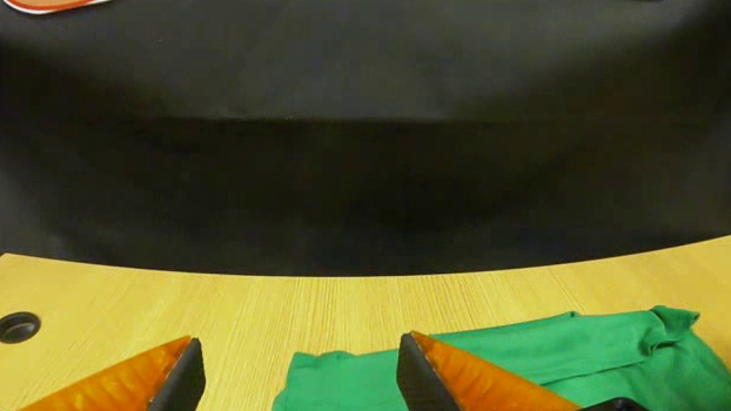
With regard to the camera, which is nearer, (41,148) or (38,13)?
(38,13)

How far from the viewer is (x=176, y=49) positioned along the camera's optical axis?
310 millimetres

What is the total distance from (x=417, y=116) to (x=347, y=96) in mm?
76

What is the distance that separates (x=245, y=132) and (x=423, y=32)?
21.6 cm

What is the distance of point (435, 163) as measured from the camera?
15.89 inches

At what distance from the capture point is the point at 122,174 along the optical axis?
1.155 ft

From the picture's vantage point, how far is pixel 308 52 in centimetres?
33.3

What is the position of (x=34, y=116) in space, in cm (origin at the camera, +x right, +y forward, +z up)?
(-37.6, 29.7, 11.2)

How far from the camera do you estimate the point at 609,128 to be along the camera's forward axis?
1.380 ft

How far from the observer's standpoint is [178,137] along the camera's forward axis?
13.85 inches

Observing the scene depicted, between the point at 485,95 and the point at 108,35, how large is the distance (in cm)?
40.5

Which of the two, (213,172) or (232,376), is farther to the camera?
(213,172)

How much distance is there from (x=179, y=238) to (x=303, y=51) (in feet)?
0.905

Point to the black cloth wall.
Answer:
[322,146]

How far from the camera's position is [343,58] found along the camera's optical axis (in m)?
0.339

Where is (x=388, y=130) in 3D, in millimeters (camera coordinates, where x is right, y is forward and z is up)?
(25, 381, 87)

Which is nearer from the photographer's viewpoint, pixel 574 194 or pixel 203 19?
pixel 203 19

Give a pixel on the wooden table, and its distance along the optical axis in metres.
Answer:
(275, 310), 0.324 metres

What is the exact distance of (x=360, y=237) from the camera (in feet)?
1.429
